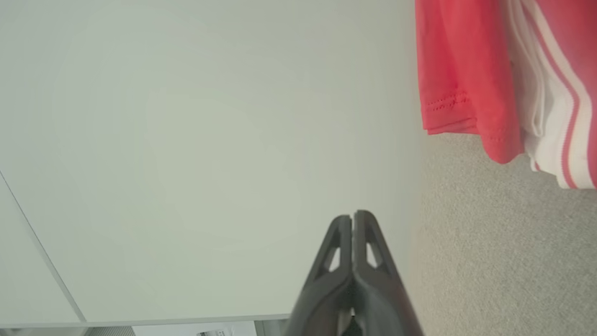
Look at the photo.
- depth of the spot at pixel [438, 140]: 36 centimetres
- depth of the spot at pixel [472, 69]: 17 centimetres
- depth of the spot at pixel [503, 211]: 22 centimetres
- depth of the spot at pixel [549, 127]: 15 centimetres
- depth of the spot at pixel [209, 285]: 96 centimetres
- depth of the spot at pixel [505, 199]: 22 centimetres
